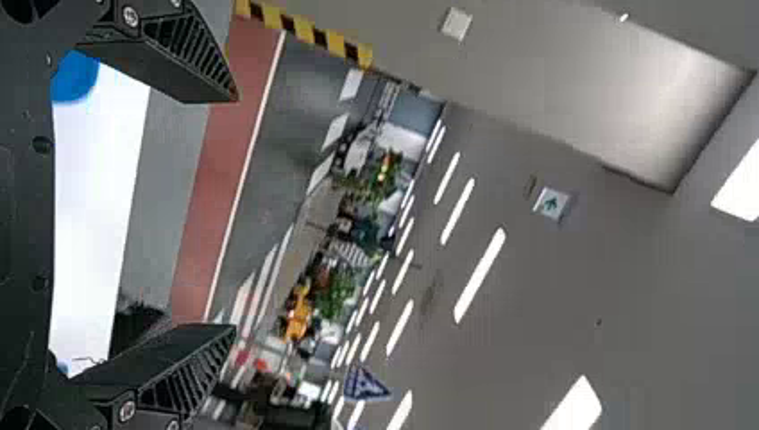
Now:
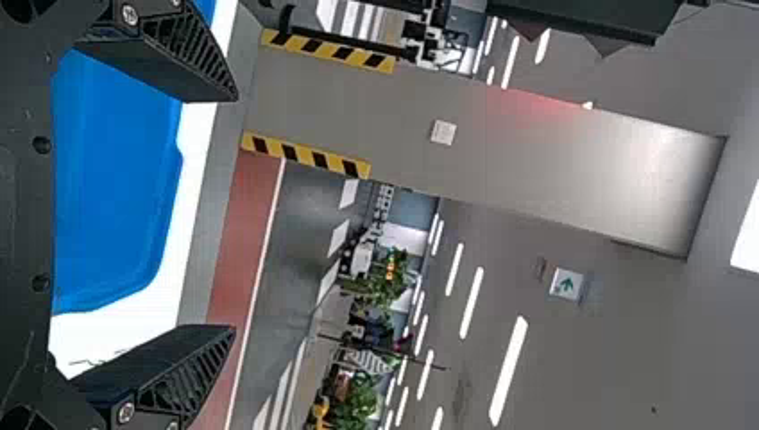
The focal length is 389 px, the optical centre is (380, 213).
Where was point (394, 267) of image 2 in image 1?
[388, 169]
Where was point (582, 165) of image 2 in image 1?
[596, 82]
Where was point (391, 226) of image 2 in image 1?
[391, 126]
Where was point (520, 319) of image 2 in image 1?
[499, 232]
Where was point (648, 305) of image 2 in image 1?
[623, 232]
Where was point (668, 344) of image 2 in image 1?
[631, 269]
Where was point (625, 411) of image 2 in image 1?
[576, 321]
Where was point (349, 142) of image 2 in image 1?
[352, 24]
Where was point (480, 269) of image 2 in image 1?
[472, 181]
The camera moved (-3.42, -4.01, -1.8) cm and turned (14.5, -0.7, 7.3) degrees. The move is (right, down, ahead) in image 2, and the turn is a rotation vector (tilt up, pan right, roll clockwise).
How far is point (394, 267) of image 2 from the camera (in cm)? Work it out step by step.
Match in image 1: (388, 169)
Lens distortion: small
Without the rotation = (388, 169) rotated by (-14.5, 0.7, -7.3) degrees = (393, 267)
Disparity in x = 393 - 394 = -1 px, too small to triangulate
Depth by eye ≈ 1027.1 cm
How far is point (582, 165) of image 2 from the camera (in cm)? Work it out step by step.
Match in image 1: (596, 82)
Lens distortion: small
Without the rotation = (596, 82) rotated by (-14.5, 0.7, -7.3) degrees = (578, 159)
Disparity in y = 159 - 165 = -6 px, too small to triangulate
Depth by eye ≈ 219.7 cm
